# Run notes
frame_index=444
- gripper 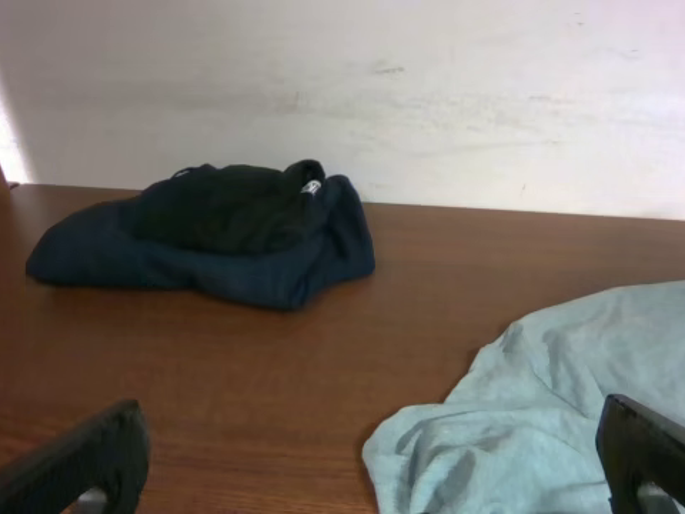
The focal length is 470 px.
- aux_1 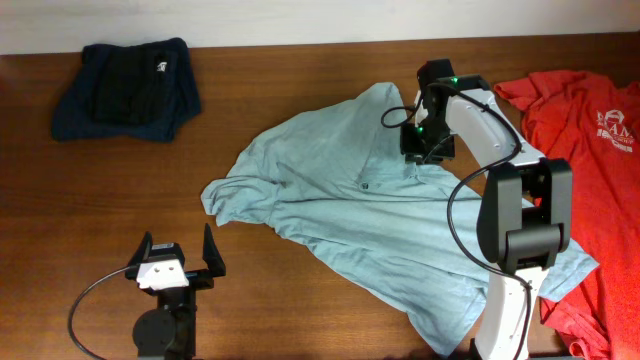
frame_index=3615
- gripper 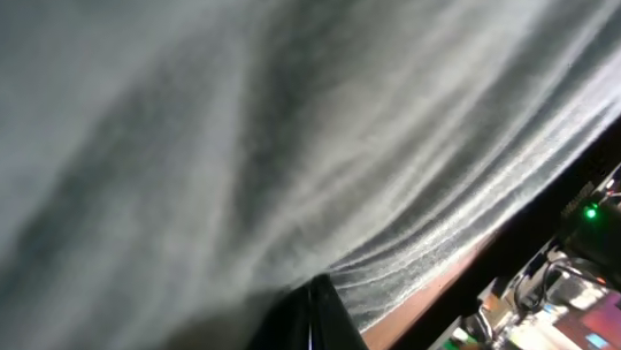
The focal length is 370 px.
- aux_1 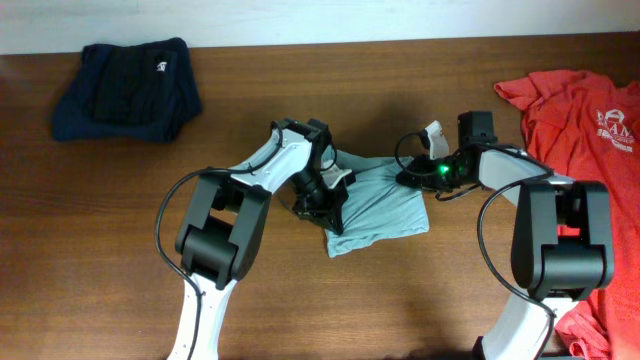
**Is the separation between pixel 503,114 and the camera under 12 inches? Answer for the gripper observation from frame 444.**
no

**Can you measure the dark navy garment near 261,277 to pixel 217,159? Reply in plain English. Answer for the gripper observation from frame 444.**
Around 11.7 inches, point to point.

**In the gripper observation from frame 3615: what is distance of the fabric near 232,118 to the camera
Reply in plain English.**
Somewhere near 2.6 inches.

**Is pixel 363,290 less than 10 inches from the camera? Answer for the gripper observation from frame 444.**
no

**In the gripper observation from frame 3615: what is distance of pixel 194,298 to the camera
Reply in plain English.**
Somewhere near 3.0 inches.

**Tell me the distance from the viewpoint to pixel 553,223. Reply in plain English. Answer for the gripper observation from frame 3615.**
Looks like 12.9 inches.

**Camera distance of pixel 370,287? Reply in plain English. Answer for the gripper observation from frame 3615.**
Its depth is about 4.6 inches.

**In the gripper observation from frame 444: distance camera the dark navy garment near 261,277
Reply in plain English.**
I'd say 15.8 inches.

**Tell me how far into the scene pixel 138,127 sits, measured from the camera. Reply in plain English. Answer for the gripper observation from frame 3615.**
Depth: 2.2 inches.

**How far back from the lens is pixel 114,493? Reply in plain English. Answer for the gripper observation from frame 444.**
Around 3.4 inches.

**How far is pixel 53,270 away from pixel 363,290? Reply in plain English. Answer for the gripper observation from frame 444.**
About 11.1 inches.

